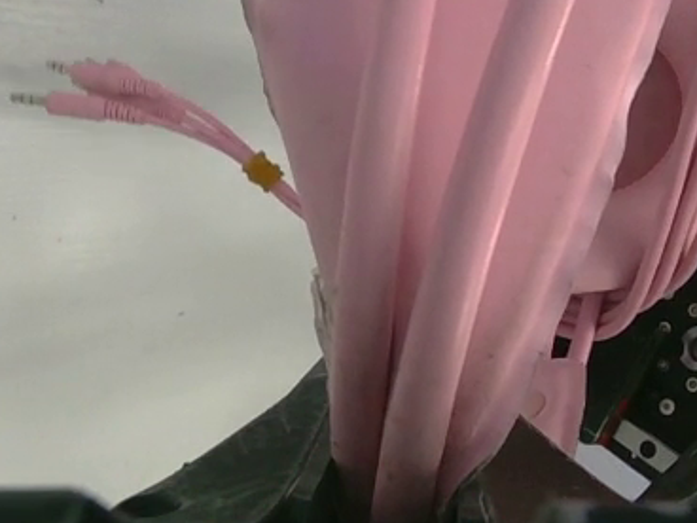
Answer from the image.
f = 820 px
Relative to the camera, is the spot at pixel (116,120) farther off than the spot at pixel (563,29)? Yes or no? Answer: Yes
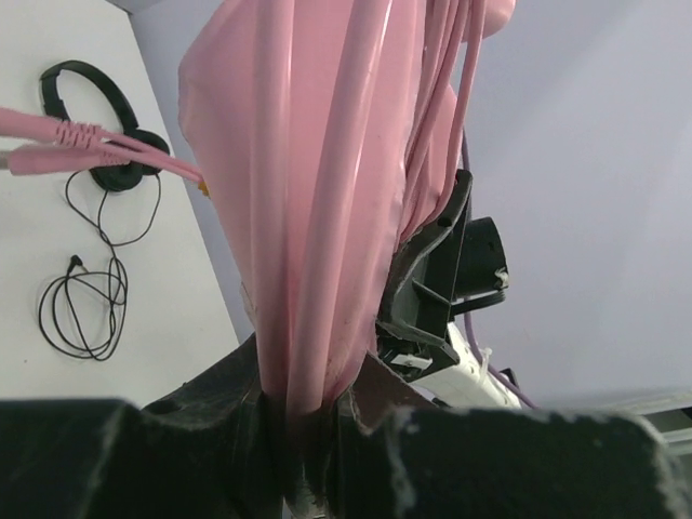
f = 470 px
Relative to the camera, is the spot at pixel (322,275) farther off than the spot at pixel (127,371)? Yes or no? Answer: No
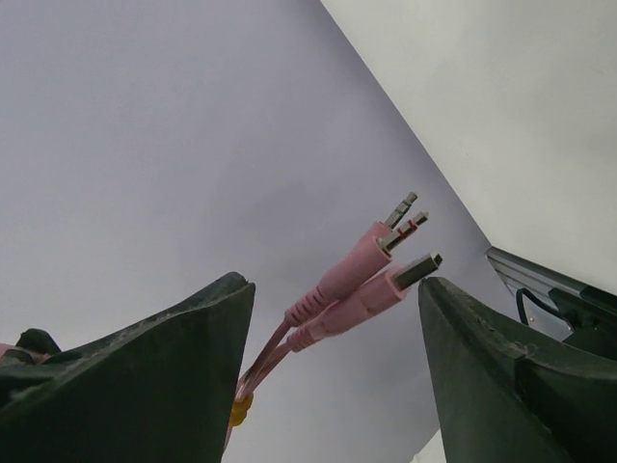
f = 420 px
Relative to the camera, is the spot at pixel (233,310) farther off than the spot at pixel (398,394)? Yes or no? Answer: No
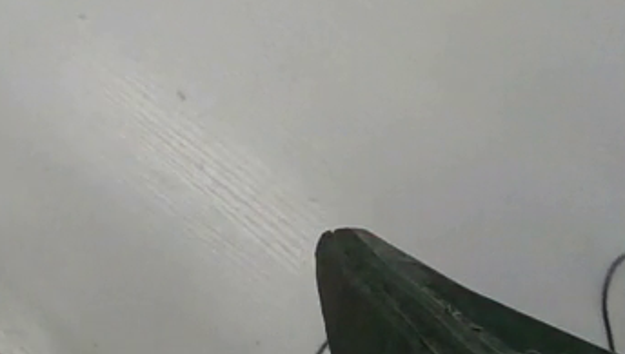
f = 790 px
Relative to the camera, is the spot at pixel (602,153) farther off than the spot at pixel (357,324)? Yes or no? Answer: Yes
